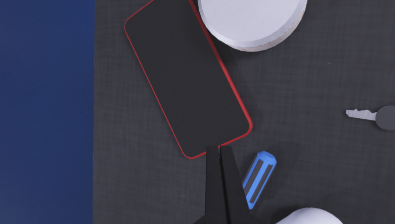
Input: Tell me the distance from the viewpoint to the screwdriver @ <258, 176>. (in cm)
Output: Around 22.2 centimeters.
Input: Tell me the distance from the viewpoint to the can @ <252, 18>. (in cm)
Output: Around 19.5 centimeters.
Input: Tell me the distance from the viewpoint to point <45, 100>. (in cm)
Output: Around 160.0 centimeters.
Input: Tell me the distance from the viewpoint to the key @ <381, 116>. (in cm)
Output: Around 19.8 centimeters.
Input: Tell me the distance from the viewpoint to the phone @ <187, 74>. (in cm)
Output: Around 24.8 centimeters.
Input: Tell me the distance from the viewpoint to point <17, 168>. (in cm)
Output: Around 175.1 centimeters.
